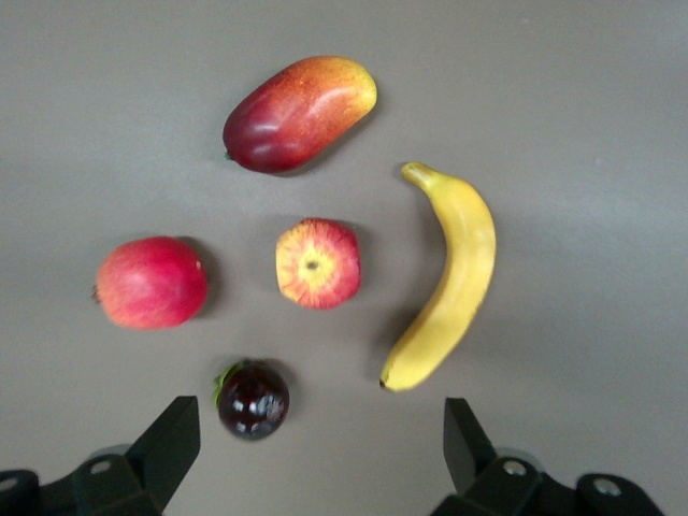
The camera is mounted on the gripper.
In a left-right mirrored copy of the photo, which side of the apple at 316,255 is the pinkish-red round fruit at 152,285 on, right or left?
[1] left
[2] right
[2] right
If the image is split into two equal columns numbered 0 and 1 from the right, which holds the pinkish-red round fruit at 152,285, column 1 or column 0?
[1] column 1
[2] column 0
[1] column 1
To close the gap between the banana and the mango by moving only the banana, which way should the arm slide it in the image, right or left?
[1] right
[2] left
[2] left
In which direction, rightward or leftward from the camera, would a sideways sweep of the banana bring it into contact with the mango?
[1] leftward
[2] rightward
[1] leftward
